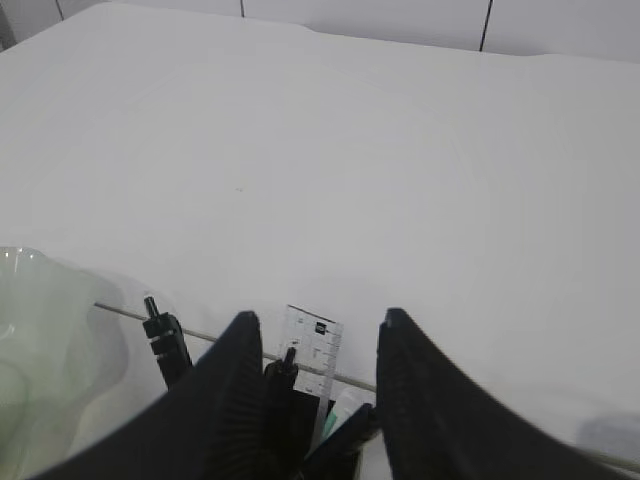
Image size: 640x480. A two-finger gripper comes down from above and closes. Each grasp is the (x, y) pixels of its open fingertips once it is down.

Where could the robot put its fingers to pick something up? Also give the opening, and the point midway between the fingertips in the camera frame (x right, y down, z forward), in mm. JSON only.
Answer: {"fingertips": [[138, 378], [212, 345]], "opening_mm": 36, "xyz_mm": [-70, 67, 236]}

